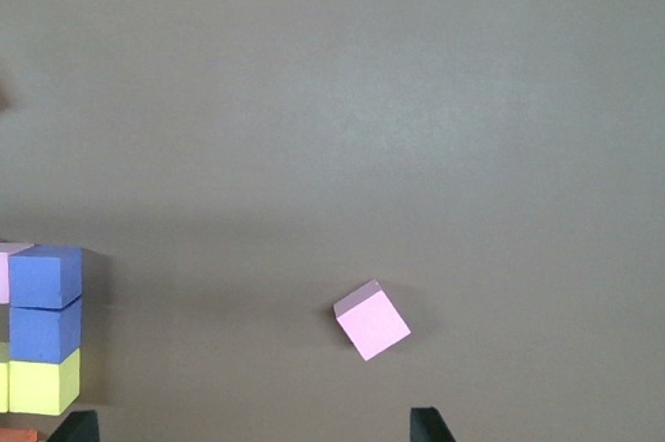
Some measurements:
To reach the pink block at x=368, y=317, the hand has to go right.
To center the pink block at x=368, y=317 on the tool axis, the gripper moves 0.099 meters to the right and 0.090 meters down.
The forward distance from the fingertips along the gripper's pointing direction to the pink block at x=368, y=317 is 0.406 meters.
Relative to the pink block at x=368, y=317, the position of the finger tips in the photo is lower.
